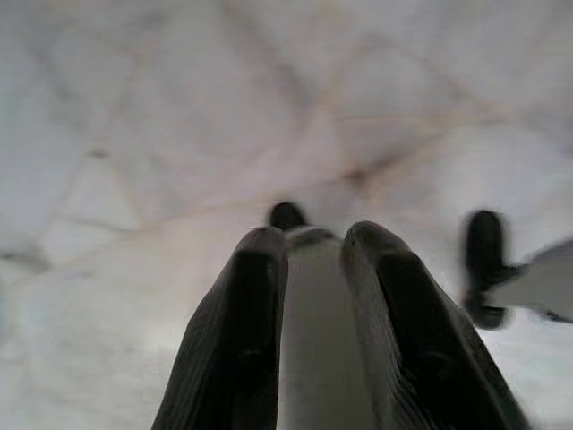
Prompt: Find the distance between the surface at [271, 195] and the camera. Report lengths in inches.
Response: It's about 24.8 inches away.

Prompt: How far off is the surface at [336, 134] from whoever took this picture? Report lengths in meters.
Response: The depth is 0.618 meters.

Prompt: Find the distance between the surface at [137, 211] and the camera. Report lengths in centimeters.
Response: It's roughly 64.6 centimeters from the lens.

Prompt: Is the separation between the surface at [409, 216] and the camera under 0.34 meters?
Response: no

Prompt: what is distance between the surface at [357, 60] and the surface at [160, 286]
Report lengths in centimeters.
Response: Approximately 51.8 centimeters.

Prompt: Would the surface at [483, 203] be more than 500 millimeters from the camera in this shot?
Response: yes

